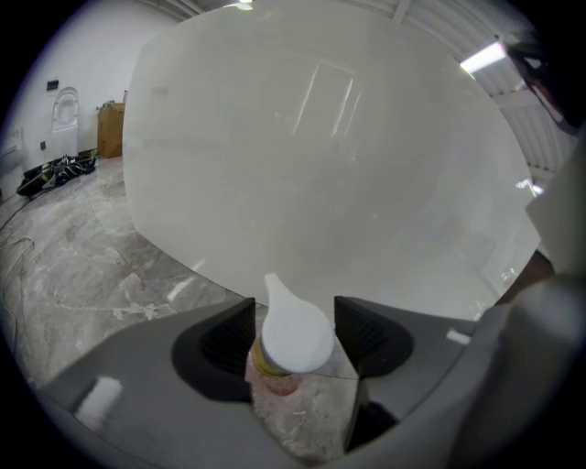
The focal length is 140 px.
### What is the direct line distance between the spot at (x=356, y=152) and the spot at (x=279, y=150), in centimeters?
I'd say 30.3cm.

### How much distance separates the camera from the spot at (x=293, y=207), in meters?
Somewhere near 0.573m.

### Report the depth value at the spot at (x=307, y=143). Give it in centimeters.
Roughly 48.0cm from the viewpoint.

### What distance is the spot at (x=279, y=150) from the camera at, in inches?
Close to 19.5in.

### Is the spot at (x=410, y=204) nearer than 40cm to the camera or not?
No

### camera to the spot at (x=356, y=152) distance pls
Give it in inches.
Roughly 18.6in.

